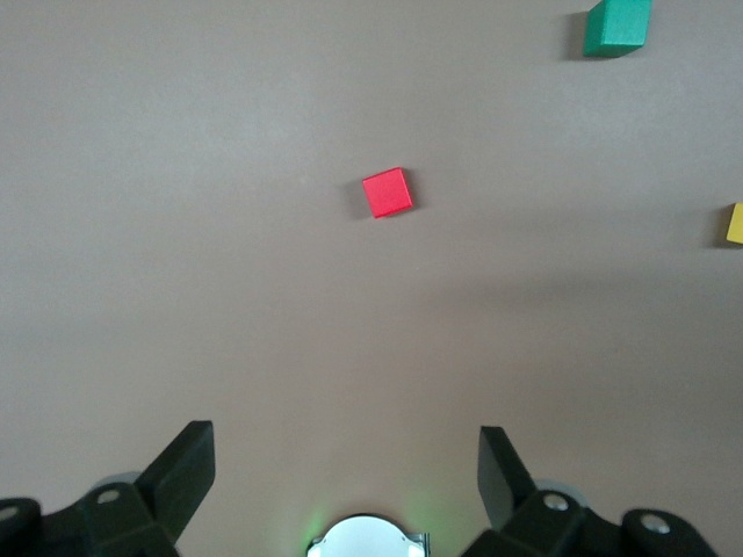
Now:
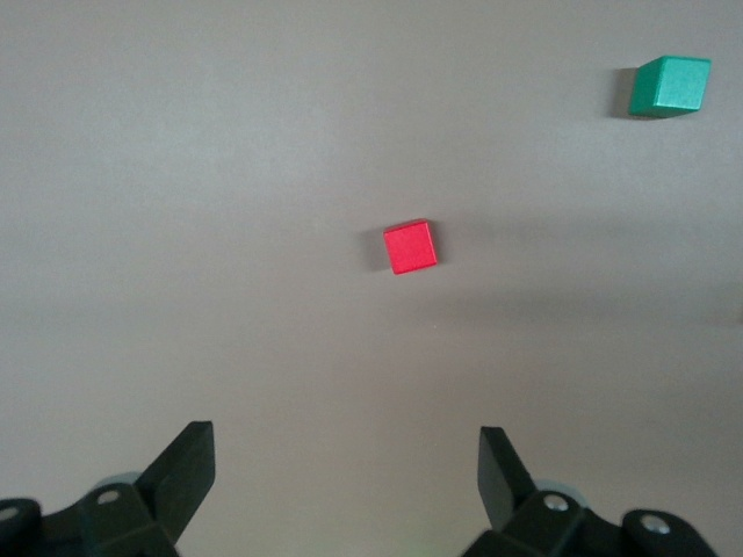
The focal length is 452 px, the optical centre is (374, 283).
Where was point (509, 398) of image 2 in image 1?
[490, 332]
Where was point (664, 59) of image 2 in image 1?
[608, 1]
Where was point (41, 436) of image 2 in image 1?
[69, 392]
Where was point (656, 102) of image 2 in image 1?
[604, 41]
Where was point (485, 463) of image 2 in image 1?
on the gripper
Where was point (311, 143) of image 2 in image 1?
[292, 104]
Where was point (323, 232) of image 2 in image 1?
[308, 187]
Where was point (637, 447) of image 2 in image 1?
[613, 371]
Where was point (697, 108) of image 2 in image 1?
[642, 43]
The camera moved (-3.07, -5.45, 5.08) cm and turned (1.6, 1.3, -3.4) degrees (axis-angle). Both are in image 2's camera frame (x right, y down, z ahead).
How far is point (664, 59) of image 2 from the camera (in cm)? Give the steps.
Match in image 1: (608, 1)
Lens distortion: small
With the camera's turn undone = (608, 1) rotated by (-1.6, -1.3, 3.4) degrees = (607, 35)
Parallax in x = 607 − 664 = -57 px
Pixels from centre = 607 − 374 = 233 px
Depth = (focal length × move right − pixels from centre × move ahead) ÷ parallax = (452 × (-3.07) − 233 × 5.08) ÷ (-57) = (-1387.64 − 1183.64) ÷ (-57) = -2571.28 ÷ (-57) = 45.1 cm
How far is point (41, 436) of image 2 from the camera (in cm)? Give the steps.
Match in image 1: (69, 392)
Lens distortion: small
With the camera's turn undone = (69, 392) rotated by (-1.6, -1.3, 3.4) degrees = (45, 388)
Parallax in y = 388 − 436 = -48 px
Pixels from centre = 388 − 283 = 105 px
Depth = (focal length × move down − pixels from centre × move ahead) ÷ parallax = (452 × (-5.45) − 105 × 5.08) ÷ (-48) = (-2463.4 − 533.4) ÷ (-48) = -2996.8 ÷ (-48) = 62.4 cm
